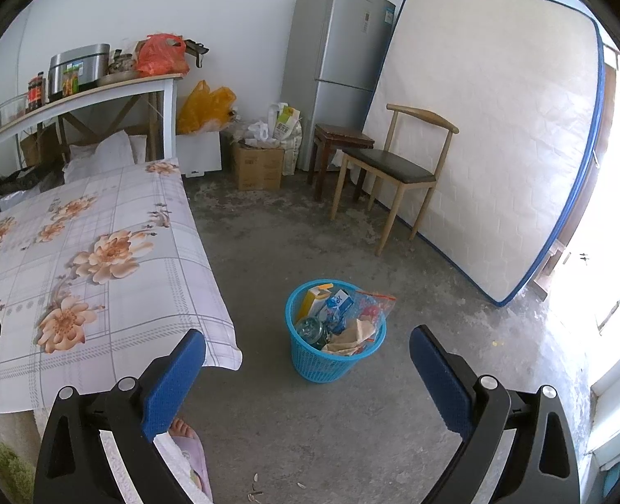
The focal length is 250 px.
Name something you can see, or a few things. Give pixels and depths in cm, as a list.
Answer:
- blue basket (329, 365): 53.7 cm

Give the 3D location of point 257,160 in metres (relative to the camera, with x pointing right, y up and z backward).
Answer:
(-0.318, 0.556, -1.450)

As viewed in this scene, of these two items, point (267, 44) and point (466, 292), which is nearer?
point (466, 292)

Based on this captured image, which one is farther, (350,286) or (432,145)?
(432,145)

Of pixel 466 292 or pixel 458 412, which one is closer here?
pixel 458 412

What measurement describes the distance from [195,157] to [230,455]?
165.3 cm

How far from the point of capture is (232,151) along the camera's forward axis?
1.54 metres

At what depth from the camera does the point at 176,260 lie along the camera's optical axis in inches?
11.35

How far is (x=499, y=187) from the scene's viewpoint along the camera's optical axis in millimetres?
953

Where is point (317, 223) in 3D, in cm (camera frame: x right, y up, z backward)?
(4.1, 15.3, -135.2)

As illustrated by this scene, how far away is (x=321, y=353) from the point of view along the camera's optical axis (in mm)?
509

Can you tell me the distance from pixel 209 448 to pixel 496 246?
1.41 metres

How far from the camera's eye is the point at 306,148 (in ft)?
5.78

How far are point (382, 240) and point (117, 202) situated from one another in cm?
105.1

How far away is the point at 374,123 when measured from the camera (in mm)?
1609

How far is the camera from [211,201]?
4.524 feet

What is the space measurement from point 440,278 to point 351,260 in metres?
0.47

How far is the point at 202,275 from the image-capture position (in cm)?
30.2
